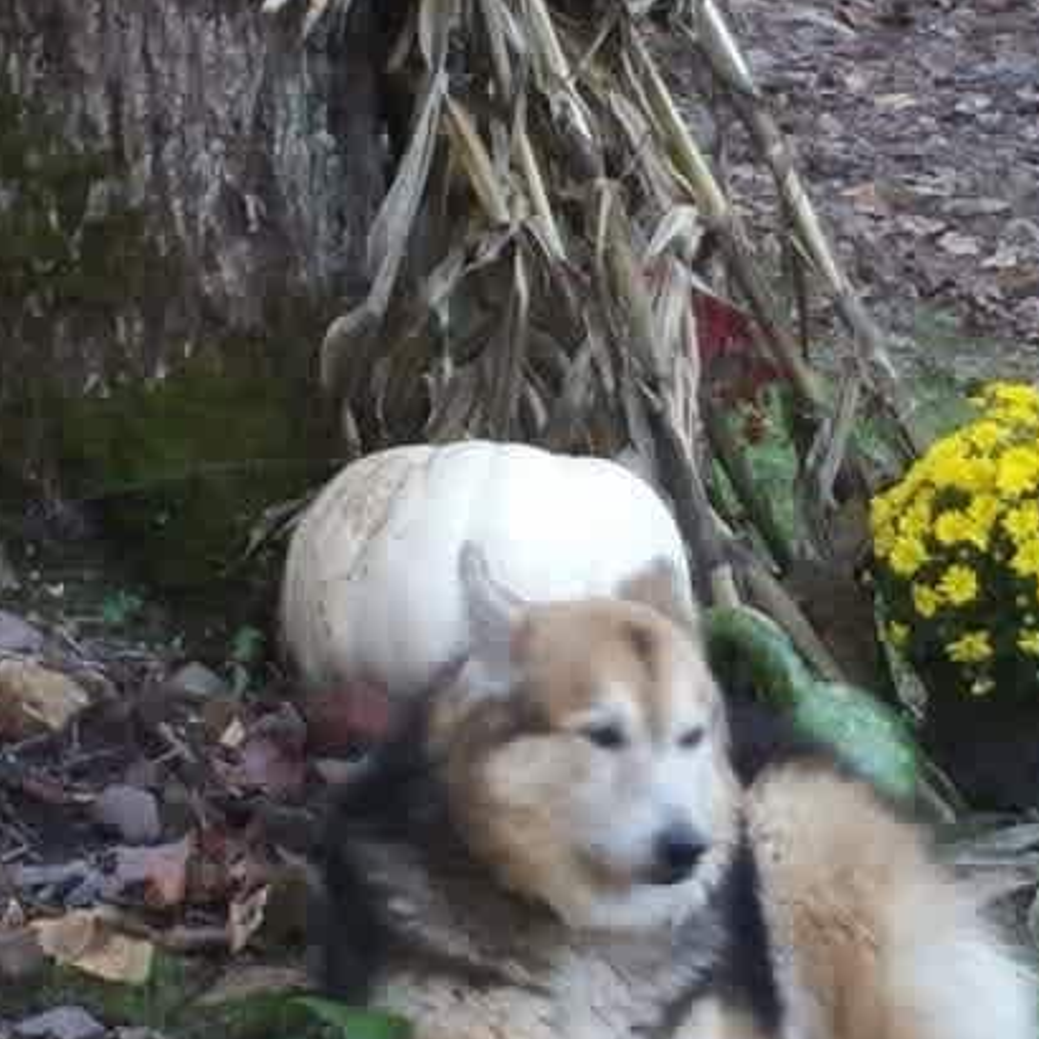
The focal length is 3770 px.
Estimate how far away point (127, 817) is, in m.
6.062
